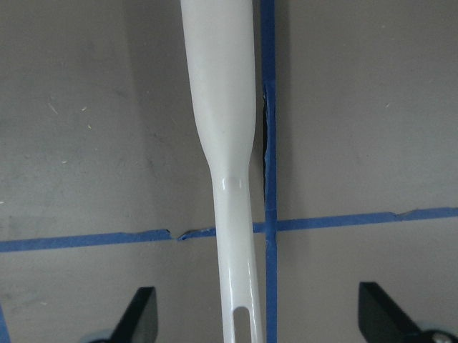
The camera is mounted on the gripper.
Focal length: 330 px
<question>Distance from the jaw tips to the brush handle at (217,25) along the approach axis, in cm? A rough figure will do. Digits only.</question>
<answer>3</answer>
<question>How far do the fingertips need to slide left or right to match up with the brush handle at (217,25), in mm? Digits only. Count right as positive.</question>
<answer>-20</answer>
